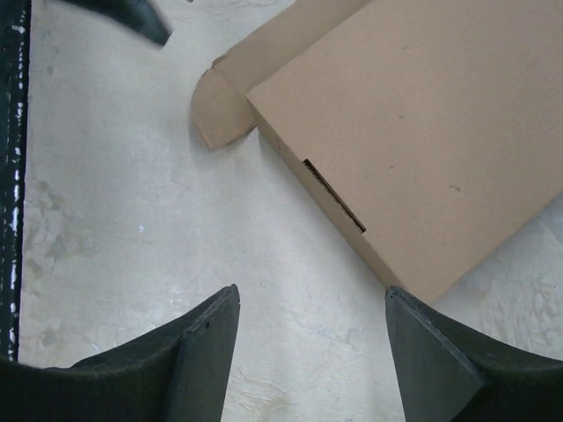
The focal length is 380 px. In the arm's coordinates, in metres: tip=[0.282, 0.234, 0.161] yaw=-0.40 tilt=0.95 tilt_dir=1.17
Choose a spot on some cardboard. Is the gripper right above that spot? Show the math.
Cardboard: at (454, 103)
Where the gripper would land: (313, 276)
Offset right in the picture ≈ 0.093 m
Offset up in the picture ≈ 0.113 m
Picture right, in the arm's axes = (cos(yaw), sin(yaw)) = (cos(-0.40), sin(-0.40)) = (0.921, -0.389)
Picture up, in the arm's axes = (-sin(yaw), cos(yaw)) = (0.389, 0.921)
Move = offset right × picture right + offset up × picture up = 0.093 × (0.921, -0.389) + 0.113 × (0.389, 0.921) = (0.130, 0.068) m
Goal = tip + move = (0.282, 0.234) + (0.130, 0.068) = (0.412, 0.302) m
Distance to move = √(0.130² + 0.068²) = 0.147 m
Lined up (within 0.02 m)? 0.147 ≥ 0.02, so no
